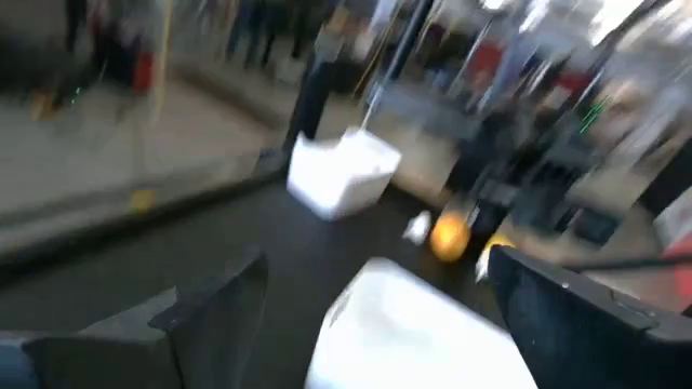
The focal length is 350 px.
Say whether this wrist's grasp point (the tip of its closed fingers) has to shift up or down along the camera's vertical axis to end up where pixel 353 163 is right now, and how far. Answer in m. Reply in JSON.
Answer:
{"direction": "up", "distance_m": 0.086}

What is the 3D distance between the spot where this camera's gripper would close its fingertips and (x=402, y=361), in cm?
31.9

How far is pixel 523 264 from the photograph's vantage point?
0.09 meters

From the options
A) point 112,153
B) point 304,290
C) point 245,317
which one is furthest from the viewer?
point 112,153

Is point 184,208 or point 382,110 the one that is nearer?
point 184,208

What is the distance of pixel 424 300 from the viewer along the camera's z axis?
372 mm

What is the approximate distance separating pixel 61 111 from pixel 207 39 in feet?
7.01

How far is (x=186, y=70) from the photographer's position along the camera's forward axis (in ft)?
11.02

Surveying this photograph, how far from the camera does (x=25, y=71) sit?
2.22 metres

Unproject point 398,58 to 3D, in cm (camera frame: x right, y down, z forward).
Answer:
(15.1, -42.5, 106.7)

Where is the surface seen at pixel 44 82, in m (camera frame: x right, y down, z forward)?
(-1.990, -0.754, 2.266)

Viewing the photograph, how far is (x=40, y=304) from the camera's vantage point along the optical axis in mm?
308

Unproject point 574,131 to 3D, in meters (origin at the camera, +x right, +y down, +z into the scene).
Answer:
(0.324, -0.096, 0.498)

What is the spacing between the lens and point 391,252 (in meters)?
0.56

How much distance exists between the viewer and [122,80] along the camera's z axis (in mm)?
2572

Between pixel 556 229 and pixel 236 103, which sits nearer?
pixel 556 229

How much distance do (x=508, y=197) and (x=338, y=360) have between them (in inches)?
13.30

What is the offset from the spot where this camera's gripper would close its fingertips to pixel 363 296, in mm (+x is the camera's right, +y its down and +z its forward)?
(5, 86, 262)

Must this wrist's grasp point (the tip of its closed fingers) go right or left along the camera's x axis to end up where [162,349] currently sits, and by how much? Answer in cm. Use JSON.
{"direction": "left", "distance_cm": 4.0}

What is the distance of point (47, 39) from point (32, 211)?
185.1cm

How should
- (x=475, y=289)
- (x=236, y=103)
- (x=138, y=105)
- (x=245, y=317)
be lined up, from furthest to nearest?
(x=236, y=103) > (x=138, y=105) > (x=475, y=289) > (x=245, y=317)

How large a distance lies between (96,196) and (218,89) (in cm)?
193.1

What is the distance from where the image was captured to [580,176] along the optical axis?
18.68 inches

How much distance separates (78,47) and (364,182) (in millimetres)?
3078

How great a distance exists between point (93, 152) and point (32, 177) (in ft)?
1.12

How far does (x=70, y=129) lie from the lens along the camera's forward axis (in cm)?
197.9

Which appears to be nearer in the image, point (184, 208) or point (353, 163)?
point (184, 208)
